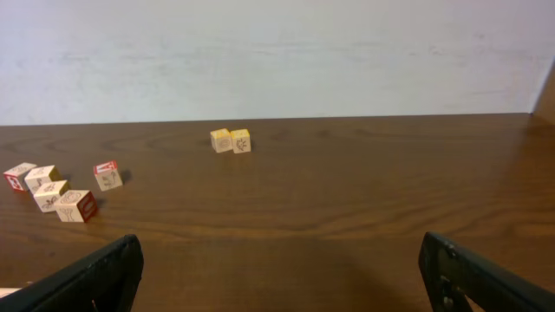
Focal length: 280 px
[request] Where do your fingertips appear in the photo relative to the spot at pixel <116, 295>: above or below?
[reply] Above
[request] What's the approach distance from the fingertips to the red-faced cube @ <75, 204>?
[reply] 20.7 cm
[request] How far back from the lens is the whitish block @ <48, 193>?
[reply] 35.6 cm
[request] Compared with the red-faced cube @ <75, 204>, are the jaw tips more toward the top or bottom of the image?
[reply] Bottom
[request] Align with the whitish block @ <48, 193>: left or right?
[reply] Left
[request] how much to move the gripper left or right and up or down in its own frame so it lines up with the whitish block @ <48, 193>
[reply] Left 29.0 cm, down 12.2 cm
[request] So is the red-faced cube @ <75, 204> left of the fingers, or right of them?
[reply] Left
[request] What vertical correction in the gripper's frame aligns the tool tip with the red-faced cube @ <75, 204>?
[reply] Down 12.3 cm
